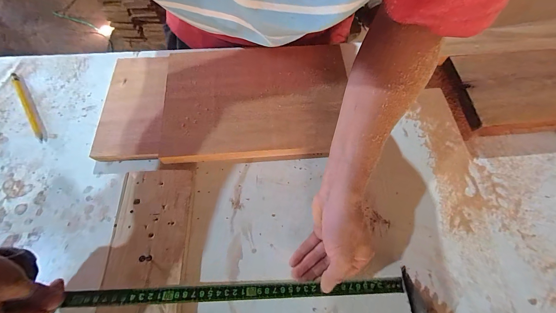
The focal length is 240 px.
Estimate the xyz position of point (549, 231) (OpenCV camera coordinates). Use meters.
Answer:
(0.398, 0.110, 0.350)

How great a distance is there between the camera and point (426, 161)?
1.308 feet

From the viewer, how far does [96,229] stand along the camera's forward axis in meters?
0.354

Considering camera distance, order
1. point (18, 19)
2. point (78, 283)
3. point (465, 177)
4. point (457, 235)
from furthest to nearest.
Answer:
point (18, 19)
point (465, 177)
point (457, 235)
point (78, 283)

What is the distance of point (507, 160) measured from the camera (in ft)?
1.311

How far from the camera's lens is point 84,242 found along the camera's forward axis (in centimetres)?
34.7

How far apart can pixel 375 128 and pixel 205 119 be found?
250 mm

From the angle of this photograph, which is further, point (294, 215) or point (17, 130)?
point (17, 130)

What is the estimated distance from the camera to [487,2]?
0.733 ft

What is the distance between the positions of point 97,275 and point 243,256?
7.64 inches

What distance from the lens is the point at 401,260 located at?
34.1 cm

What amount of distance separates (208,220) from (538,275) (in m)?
0.471

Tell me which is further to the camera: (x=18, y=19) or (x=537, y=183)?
(x=18, y=19)

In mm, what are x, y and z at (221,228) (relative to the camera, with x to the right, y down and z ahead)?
(-84, 108, 356)

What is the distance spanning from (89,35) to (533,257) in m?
2.211

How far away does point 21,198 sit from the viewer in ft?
1.221

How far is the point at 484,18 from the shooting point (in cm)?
23.7

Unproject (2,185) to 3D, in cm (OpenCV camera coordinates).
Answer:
(-43.5, 4.7, 37.7)

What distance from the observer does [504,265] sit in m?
0.333

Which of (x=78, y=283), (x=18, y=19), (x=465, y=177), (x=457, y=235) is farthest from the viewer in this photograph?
(x=18, y=19)

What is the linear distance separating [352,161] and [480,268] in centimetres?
24.8

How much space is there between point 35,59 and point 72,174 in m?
0.291
